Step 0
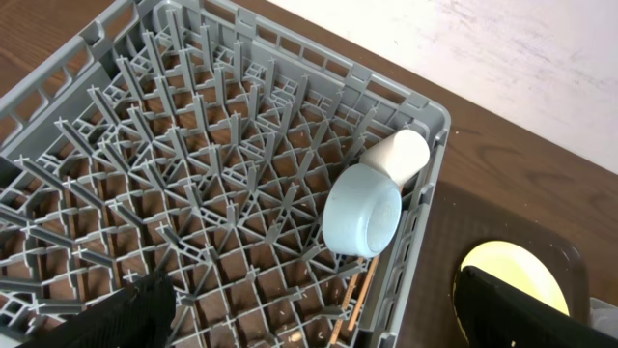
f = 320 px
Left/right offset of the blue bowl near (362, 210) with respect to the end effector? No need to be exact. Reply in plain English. It's 57 millimetres right.
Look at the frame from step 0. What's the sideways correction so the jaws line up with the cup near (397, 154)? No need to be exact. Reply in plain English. 115 millimetres right or so.
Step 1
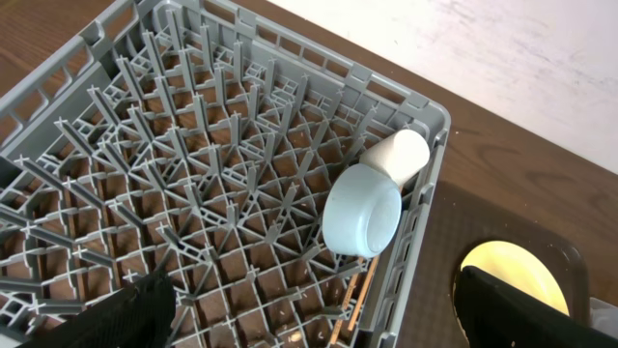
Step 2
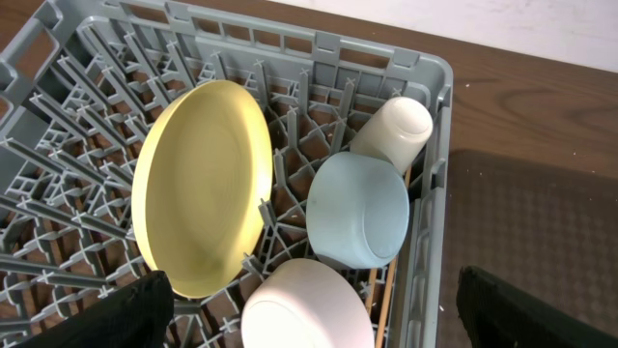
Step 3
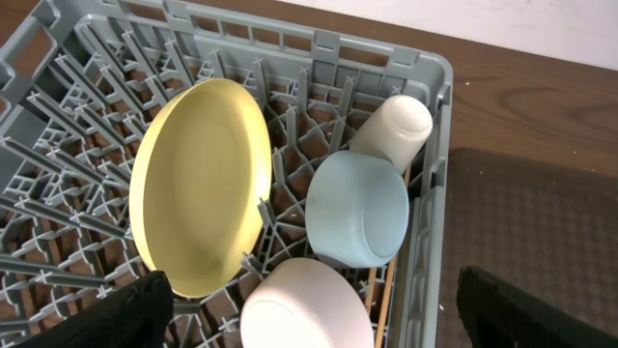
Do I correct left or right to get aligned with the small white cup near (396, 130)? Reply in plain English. Right, as far as I can tell.
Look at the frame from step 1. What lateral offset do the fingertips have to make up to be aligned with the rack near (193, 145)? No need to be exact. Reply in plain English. I'd say 173 millimetres left.
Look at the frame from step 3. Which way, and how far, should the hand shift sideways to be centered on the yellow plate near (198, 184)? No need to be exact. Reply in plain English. Close to 99 millimetres left.
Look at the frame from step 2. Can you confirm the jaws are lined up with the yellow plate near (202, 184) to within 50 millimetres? no
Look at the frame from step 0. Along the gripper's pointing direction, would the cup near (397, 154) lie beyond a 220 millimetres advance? yes
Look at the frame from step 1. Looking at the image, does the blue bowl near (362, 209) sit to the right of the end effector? yes
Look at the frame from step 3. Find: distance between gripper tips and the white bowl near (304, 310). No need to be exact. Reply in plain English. My estimate: 152 millimetres.
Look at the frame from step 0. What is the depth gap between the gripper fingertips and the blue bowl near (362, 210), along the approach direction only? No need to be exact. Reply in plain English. The blue bowl near (362, 210): 224 millimetres.
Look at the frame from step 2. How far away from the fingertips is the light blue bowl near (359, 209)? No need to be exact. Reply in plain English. Close to 170 millimetres.
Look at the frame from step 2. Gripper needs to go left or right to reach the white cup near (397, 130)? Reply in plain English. The answer is right.
